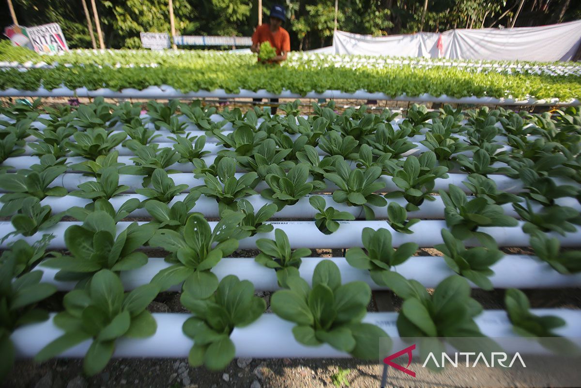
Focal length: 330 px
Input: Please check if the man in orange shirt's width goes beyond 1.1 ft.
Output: Yes.
